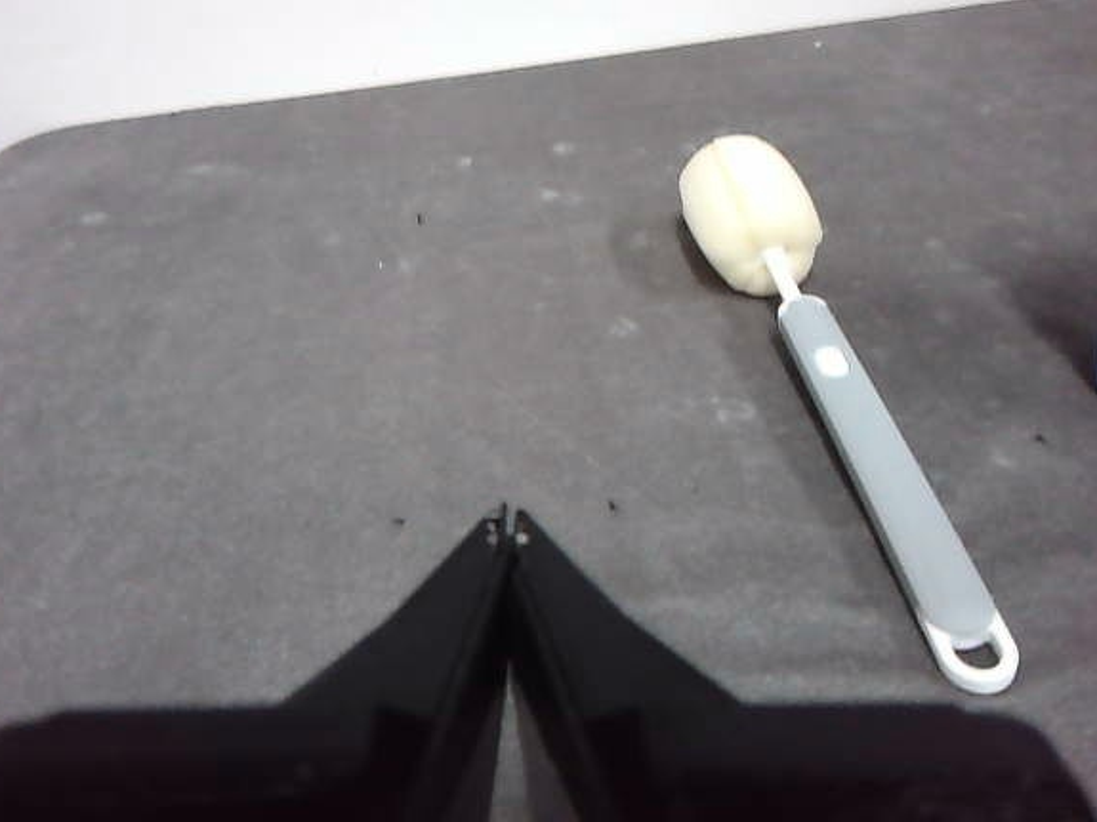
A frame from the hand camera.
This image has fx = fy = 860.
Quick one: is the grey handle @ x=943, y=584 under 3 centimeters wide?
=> yes
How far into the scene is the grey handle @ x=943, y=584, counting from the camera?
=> 23.4 centimeters
